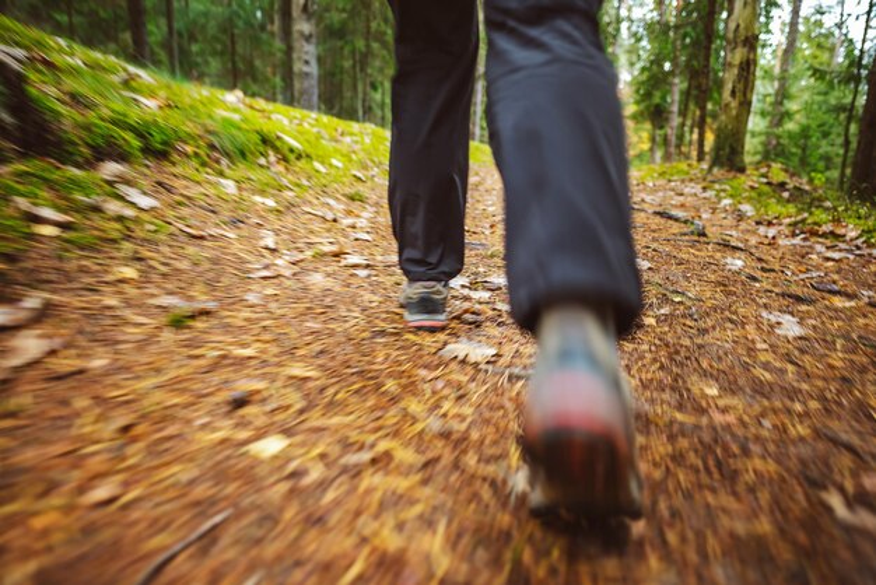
How far is the hiking shoe located at (580, 421) away from point (0, 385)? Answer in a sentence.
Answer:
The hiking shoe located at (580, 421) and point (0, 385) sit about 63.9 cm from each other.
Give the depth of the shoe sole located at (582, 475) relative to the camera. Answer in a sentence.
Answer:
The camera's distance to the shoe sole located at (582, 475) comes out to 48.1 cm.
Distance of point (617, 217) from the lens? Answer in a sentence.
Answer:
The z-distance from the camera to point (617, 217) is 52.8 cm.
If I drew a straight line from the shoe sole located at (582, 475) to point (573, 337), how long would it be? Reply in plain English.
Answer:
Straight-line distance, the shoe sole located at (582, 475) to point (573, 337): 12.3 cm.
